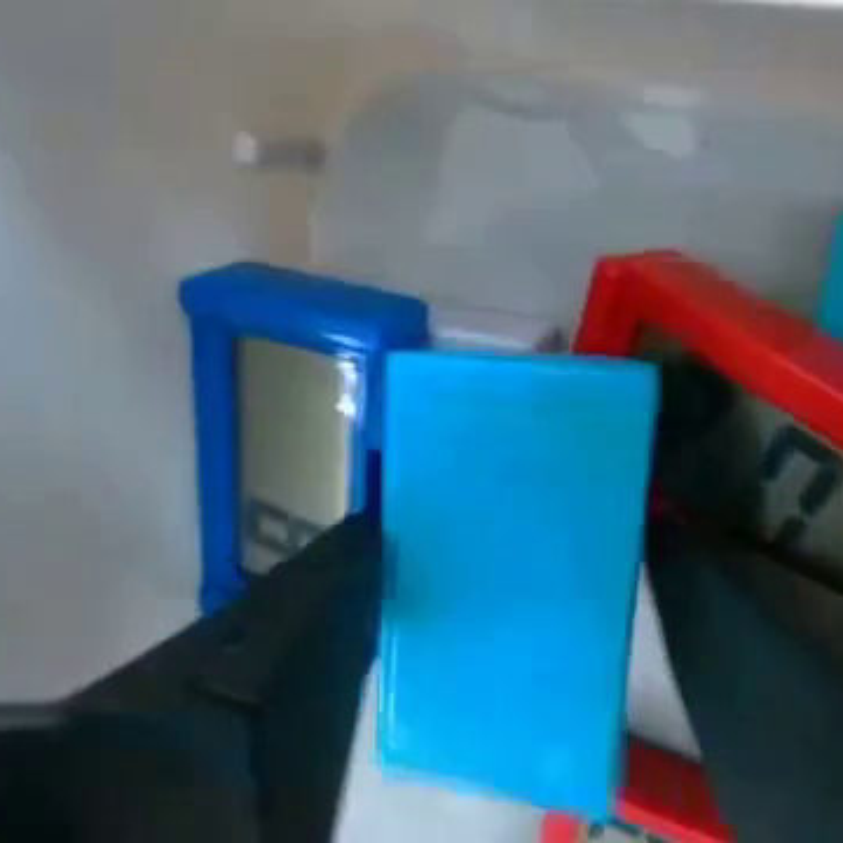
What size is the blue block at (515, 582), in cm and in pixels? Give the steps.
Actual span ≈ 5.8 cm
Endpoints: (510, 795), (522, 357)
Span in pixels = sqrt((522 - 510)^2 + (795 - 357)^2) = 438 px
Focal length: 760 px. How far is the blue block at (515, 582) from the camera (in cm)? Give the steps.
Distance from the camera = focal length * actual span / span in pixels = 760 * 5.8 / 438 = 10.1 cm
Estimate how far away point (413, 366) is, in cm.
9.3
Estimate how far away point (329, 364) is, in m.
0.114
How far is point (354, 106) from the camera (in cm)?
12.8
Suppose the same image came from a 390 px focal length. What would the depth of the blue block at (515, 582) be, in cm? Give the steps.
Distance from the camera = focal length * actual span / span in pixels = 390 * 5.8 / 438 = 5.2 cm
